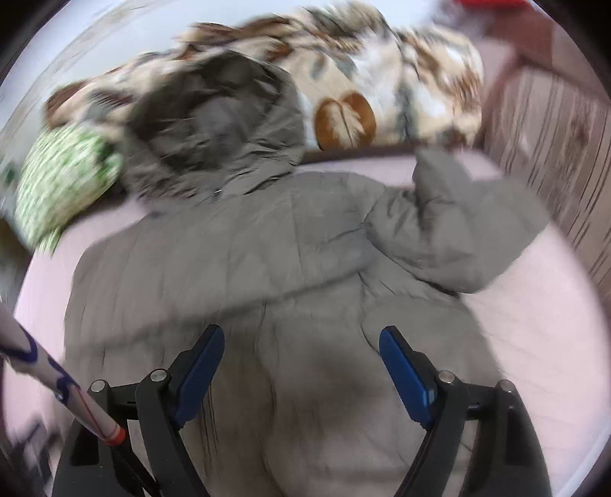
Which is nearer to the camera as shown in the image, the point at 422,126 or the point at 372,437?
the point at 372,437

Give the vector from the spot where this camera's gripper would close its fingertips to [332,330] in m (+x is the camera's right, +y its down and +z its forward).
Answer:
(0.025, 0.021, 0.065)

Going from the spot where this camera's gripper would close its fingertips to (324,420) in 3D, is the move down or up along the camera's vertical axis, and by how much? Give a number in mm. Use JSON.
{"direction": "down", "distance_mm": 78}

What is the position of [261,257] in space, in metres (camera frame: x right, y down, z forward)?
(-0.045, -0.005, 0.254)

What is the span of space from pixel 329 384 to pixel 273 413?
0.049 metres

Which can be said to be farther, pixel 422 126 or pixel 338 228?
pixel 422 126

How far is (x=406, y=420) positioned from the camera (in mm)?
132

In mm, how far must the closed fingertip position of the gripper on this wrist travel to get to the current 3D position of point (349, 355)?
70

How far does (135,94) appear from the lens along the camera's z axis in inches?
10.99

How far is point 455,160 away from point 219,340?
1.047ft

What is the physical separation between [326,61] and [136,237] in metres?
0.460

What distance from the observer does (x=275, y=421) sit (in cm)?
14.6

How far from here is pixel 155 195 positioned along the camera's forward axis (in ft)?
1.027

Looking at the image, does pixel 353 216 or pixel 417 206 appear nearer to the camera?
pixel 417 206

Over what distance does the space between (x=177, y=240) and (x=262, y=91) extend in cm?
25.3

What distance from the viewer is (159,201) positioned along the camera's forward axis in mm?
318

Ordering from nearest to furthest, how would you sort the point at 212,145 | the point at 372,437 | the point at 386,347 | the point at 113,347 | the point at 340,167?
1. the point at 386,347
2. the point at 372,437
3. the point at 113,347
4. the point at 212,145
5. the point at 340,167

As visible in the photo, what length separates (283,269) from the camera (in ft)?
0.794

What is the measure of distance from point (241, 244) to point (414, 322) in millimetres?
204

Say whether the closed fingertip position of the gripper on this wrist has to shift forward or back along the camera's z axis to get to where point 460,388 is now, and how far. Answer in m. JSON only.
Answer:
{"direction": "back", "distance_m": 0.076}

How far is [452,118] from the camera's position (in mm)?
342

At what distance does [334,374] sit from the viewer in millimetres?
167

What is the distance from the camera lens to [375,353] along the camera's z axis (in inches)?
6.83

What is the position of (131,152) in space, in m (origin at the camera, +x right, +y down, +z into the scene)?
(-0.253, -0.163, 0.250)

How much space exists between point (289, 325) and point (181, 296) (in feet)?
0.413

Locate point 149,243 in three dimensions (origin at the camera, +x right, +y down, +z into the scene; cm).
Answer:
(-22.2, -2.8, 28.8)

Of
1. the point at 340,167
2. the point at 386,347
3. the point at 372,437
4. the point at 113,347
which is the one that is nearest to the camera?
the point at 386,347
